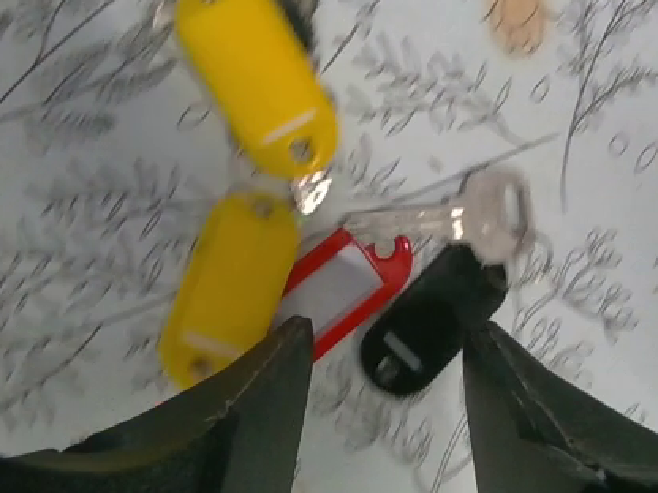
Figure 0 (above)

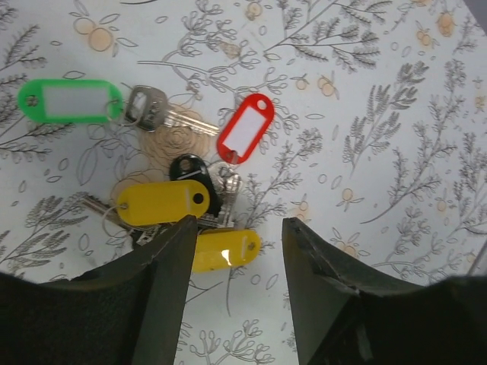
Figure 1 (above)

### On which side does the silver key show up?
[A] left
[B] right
[A] left

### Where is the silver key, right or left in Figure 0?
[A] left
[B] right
[B] right

